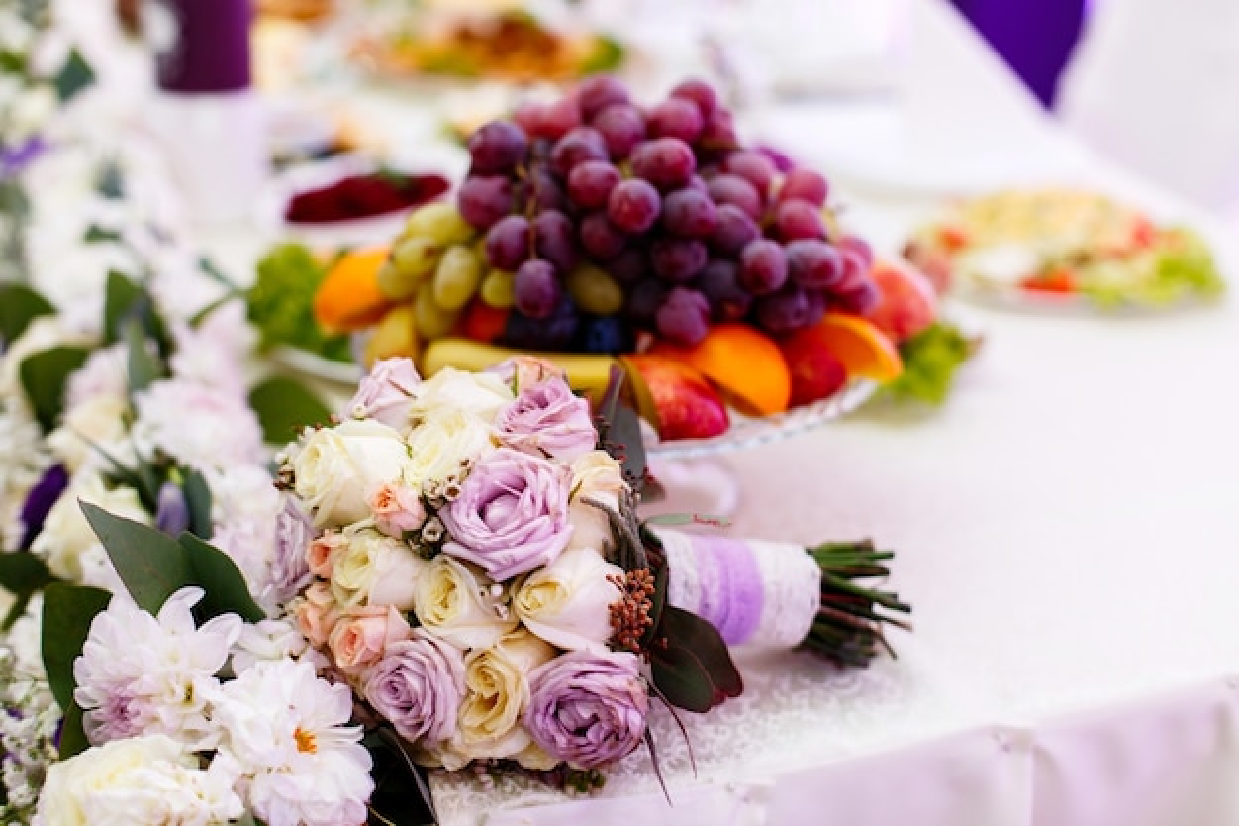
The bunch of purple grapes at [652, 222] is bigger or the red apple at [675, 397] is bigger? bunch of purple grapes
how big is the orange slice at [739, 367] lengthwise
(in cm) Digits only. 7.9
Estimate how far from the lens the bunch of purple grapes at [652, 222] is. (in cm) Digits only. 117.6
